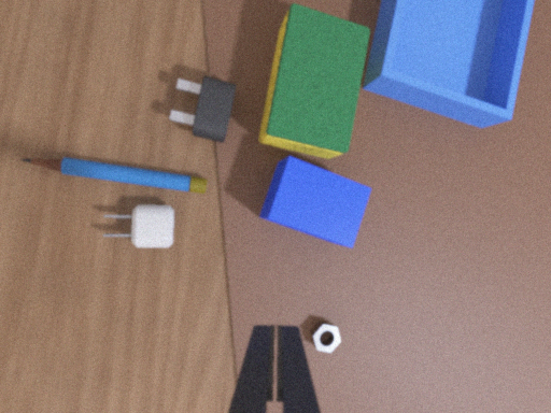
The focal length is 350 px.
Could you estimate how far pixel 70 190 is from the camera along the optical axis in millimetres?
237

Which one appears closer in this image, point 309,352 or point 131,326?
point 131,326

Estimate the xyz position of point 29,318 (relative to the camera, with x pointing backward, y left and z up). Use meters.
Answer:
(-0.231, 0.163, -0.075)

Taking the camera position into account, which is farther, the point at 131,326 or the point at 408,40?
the point at 408,40

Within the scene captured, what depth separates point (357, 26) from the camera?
243 mm

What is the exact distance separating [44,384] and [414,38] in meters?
0.378

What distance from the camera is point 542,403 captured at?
1.048 feet

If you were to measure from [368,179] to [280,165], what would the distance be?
3.08 inches

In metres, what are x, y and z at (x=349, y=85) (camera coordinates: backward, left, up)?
(-0.241, -0.051, 0.084)

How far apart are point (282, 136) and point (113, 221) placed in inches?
5.16

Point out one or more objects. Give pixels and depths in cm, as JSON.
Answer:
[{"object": "block", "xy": [315, 201], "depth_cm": 23.7}, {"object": "charger", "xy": [150, 226], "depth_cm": 23.2}, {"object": "nut", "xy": [329, 341], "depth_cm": 26.9}, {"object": "marker", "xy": [122, 173], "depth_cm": 23.4}, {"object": "sponge", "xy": [314, 83], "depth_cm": 23.6}, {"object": "tray", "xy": [451, 56], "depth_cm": 29.6}]

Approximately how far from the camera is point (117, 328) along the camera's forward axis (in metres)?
0.243

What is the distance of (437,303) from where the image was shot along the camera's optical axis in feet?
0.970

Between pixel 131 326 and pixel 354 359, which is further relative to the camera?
pixel 354 359

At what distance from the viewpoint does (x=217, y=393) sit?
0.258 metres

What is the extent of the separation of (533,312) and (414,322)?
0.121m

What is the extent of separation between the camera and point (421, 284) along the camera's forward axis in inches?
11.51

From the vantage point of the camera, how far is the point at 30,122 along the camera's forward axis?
232 mm
